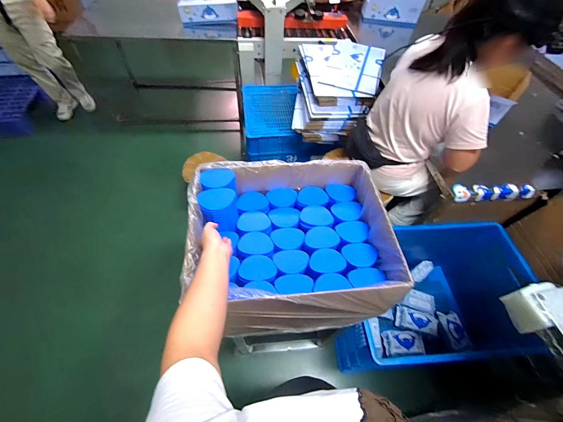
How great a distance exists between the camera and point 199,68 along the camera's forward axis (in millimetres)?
2499

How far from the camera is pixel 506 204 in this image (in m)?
1.114

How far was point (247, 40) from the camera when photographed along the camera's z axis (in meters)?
1.688

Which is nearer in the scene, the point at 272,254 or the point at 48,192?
the point at 272,254

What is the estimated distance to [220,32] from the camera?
5.944 ft

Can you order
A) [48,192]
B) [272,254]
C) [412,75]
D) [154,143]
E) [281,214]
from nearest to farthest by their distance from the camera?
1. [272,254]
2. [281,214]
3. [412,75]
4. [48,192]
5. [154,143]

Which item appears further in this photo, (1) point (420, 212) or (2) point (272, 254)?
(1) point (420, 212)

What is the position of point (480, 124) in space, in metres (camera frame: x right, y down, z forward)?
(0.651, -0.284, 0.834)

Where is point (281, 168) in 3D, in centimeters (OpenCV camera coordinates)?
(-0.1, -12.3, 73.6)

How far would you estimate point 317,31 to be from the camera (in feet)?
5.854

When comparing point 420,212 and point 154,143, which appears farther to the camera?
point 154,143

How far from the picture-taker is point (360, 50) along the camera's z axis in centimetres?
151.3

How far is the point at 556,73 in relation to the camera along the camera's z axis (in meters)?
1.364

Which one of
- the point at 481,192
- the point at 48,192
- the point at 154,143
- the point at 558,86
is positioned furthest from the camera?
the point at 154,143

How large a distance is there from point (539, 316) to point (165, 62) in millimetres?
2943

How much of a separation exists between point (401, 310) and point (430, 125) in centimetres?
95.5

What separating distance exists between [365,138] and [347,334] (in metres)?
0.893

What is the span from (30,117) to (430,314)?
10.377 ft

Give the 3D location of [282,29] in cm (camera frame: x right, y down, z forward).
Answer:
(0.6, -112.8, 158.8)

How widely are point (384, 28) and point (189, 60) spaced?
5.670ft

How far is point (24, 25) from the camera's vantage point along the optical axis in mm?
1622

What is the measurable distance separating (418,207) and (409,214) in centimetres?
6.5

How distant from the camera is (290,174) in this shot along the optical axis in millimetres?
757
